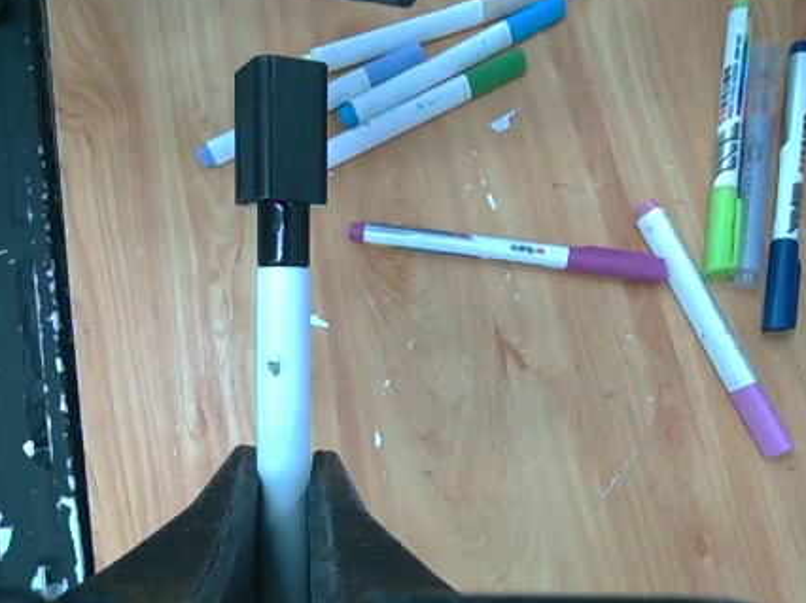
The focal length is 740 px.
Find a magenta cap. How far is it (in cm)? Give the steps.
Pixel: (752, 403)
Edges: (744, 389), (781, 454)
Apparent span = sqrt((781 - 744)**2 + (454 - 389)**2) = 75 px
True span ~ 3.0 cm
Depth = focal length * true span / apparent span = 740 * 3.0 / 75 = 29.6 cm
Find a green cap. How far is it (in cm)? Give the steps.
Pixel: (508, 67)
Edges: (469, 85), (525, 58)
Apparent span = sqrt((525 - 469)**2 + (85 - 58)**2) = 62 px
True span ~ 3.0 cm
Depth = focal length * true span / apparent span = 740 * 3.0 / 62 = 35.8 cm
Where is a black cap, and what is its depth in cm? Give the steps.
Pixel: (277, 91)
Edges: (280, 57), (280, 201)
Apparent span = 201 - 57 = 144 px
True span ~ 2.2 cm
Depth = focal length * true span / apparent span = 740 * 2.2 / 144 = 11.3 cm
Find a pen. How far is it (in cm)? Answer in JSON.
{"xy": [782, 295], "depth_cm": 31.0}
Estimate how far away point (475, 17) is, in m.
0.364
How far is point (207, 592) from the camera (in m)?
0.080
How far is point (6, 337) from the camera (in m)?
0.367
